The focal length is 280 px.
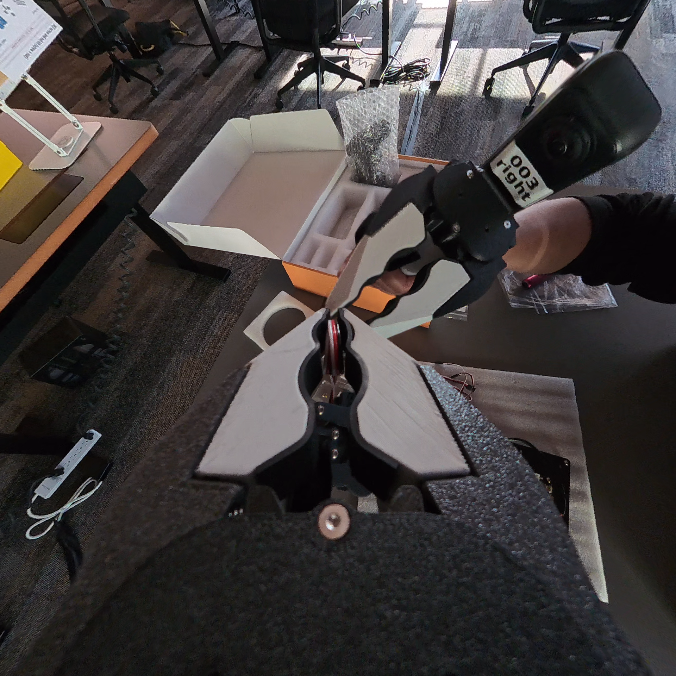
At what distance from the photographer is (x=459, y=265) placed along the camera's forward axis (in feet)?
0.628

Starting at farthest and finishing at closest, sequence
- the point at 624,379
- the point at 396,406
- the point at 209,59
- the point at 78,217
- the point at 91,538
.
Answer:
1. the point at 209,59
2. the point at 91,538
3. the point at 78,217
4. the point at 624,379
5. the point at 396,406

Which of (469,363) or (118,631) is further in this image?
(469,363)

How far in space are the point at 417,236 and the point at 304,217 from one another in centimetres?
44.2

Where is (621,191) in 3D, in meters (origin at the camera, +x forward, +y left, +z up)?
(0.584, -0.584, 0.302)

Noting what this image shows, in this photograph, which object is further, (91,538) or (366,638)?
(91,538)

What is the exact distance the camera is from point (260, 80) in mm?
2382

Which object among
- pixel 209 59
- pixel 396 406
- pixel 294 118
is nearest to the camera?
pixel 396 406

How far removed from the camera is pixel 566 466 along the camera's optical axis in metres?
0.400

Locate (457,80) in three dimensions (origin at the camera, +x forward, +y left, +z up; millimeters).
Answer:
(2012, -848, 1830)

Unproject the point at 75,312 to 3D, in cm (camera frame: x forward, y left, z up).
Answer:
(160.7, 148.7, 14.7)

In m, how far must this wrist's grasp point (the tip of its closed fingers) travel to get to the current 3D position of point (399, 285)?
0.111

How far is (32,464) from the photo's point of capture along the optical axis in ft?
4.166

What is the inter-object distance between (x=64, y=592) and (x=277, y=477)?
1666 mm

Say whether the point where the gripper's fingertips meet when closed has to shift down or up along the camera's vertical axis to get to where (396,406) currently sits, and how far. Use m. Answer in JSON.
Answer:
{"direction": "down", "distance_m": 0.034}

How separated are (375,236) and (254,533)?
0.166m

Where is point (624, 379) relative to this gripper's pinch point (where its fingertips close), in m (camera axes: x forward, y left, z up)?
(0.292, -0.450, -0.079)

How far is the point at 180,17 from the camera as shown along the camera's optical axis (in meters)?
3.229

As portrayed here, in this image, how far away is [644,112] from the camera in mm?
121

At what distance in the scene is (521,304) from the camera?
516 millimetres

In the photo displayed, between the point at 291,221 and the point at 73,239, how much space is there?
29.22 inches

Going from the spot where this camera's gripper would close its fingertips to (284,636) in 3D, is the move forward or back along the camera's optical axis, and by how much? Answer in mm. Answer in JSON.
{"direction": "back", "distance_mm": 113}

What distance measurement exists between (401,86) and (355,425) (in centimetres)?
277.1

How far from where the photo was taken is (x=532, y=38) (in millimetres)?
2096

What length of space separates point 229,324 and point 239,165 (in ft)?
2.790

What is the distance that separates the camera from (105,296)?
162.1cm

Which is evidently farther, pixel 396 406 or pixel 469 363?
pixel 469 363
